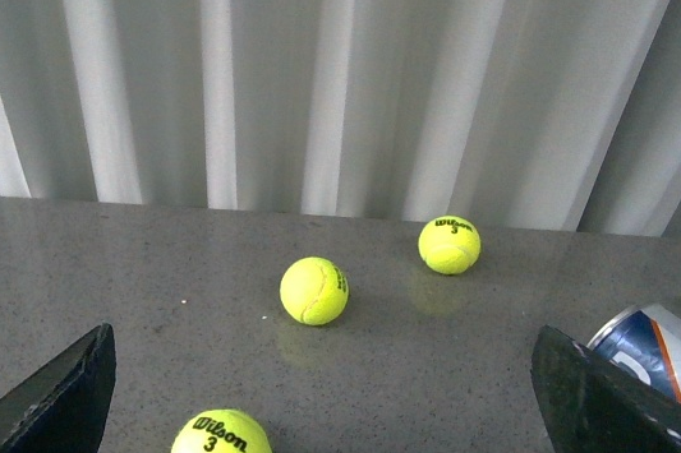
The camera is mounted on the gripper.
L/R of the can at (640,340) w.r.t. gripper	Right
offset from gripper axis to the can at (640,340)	21.8 cm to the right, 14.0 cm down
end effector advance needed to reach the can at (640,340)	16.1 cm
